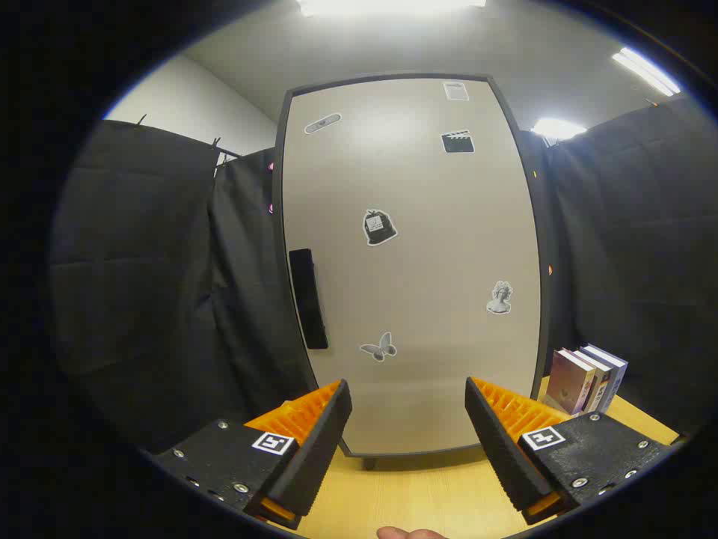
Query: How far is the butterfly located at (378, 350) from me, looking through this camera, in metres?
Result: The camera sees the butterfly located at (378, 350) at a depth of 0.326m.
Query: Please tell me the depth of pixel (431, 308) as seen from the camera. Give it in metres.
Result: The distance between the lens and pixel (431, 308) is 0.308m.
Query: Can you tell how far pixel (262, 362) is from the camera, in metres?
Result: The distance between the lens and pixel (262, 362) is 1.082m.
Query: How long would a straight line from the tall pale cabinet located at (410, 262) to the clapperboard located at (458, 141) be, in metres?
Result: The segment joining the tall pale cabinet located at (410, 262) and the clapperboard located at (458, 141) has a length of 0.211m.
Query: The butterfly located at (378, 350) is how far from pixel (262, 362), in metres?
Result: Measured in 3D, the distance from pixel (262, 362) to the butterfly located at (378, 350) is 1.001m.
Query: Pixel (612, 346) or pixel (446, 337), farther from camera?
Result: Of the pair pixel (612, 346) and pixel (446, 337), the one farther out is pixel (612, 346).
